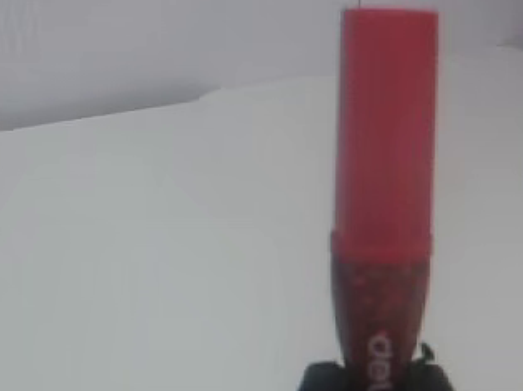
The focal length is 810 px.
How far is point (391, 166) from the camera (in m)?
0.10
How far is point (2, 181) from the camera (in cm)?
68.9
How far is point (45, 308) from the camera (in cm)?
54.1
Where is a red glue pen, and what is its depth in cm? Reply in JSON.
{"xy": [386, 130], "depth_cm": 10.1}
